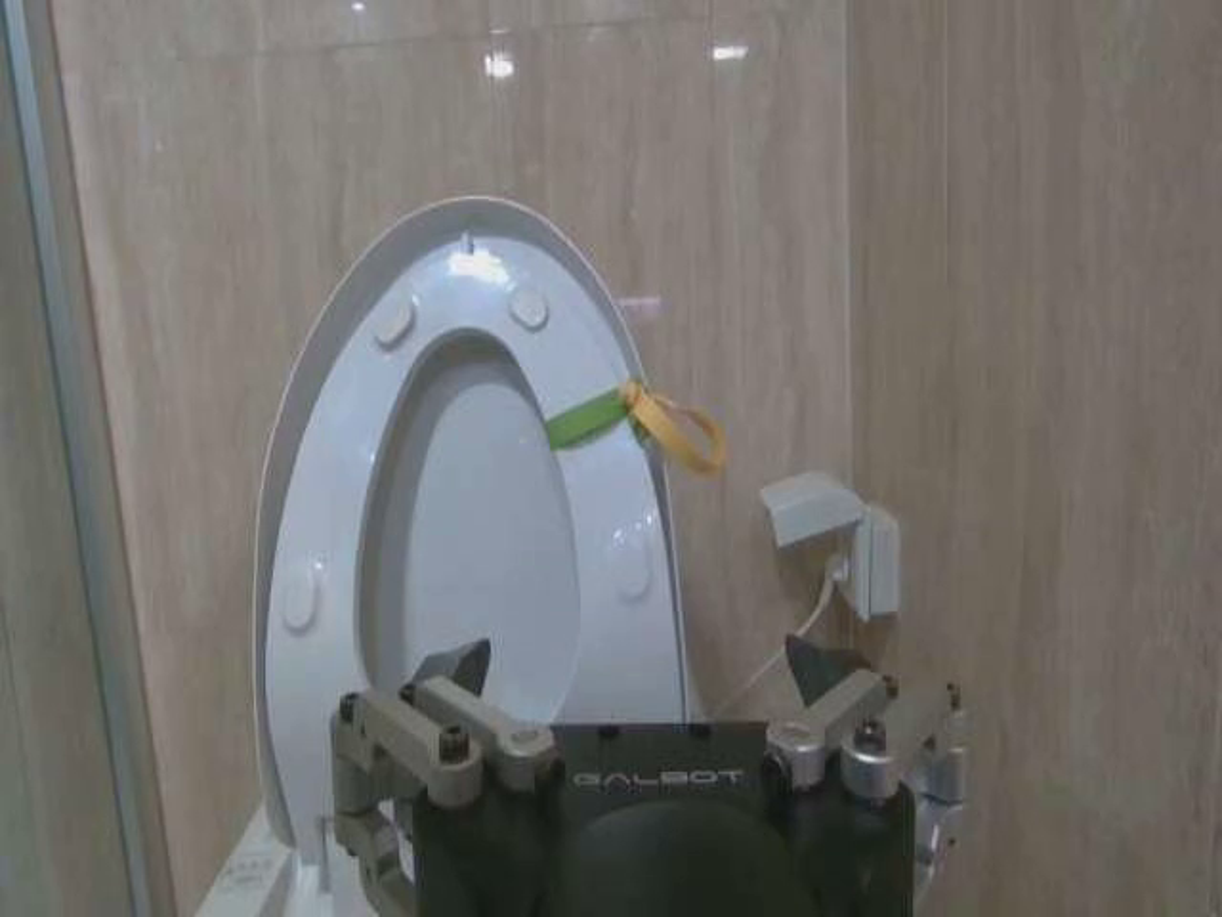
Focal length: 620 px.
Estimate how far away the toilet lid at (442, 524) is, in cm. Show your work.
Physical size ≈ 37.1 cm
Edge pixels: (258, 542), (666, 503)
Size in the image = √((666 − 258)² + (542 − 503)²) = 410 px
Distance from the camera = focal length × physical size ÷ size in the image = 620 × 37.1 ÷ 410 = 56.1 cm
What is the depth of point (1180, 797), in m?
0.40
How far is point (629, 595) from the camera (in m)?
0.54
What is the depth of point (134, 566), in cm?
91.5
